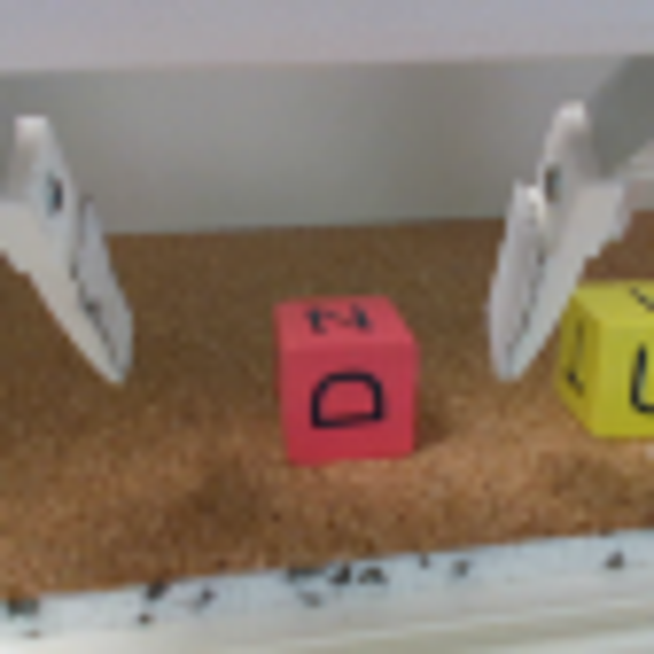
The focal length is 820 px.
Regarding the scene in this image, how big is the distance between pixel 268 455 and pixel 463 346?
3.97 inches

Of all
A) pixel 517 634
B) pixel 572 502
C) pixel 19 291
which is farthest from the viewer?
pixel 19 291

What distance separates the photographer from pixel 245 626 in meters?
0.179

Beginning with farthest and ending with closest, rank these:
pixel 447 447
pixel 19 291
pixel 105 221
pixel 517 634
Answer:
pixel 105 221 > pixel 19 291 > pixel 447 447 > pixel 517 634

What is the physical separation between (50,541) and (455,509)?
93 mm

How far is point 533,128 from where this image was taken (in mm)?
476

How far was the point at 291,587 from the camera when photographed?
18.3cm

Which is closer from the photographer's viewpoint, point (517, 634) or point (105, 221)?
point (517, 634)

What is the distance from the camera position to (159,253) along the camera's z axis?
1.349ft

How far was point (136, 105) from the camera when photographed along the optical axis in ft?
1.430

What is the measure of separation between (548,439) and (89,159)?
309 millimetres

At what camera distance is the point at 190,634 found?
177 mm

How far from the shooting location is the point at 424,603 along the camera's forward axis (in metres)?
0.185

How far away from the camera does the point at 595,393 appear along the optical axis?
224 mm

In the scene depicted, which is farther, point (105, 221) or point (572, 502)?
point (105, 221)

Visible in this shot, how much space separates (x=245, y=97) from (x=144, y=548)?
31.5 cm

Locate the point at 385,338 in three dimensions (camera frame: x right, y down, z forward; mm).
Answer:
(13, 3, 210)

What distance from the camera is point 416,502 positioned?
200mm

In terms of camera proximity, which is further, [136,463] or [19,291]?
[19,291]

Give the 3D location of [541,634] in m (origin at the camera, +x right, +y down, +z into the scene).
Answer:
(0.044, 0.065, 0.176)

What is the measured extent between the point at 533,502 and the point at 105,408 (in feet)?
0.421

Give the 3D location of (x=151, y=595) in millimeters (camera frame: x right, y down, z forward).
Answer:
(-39, 58, 177)

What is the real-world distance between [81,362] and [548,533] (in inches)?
6.63
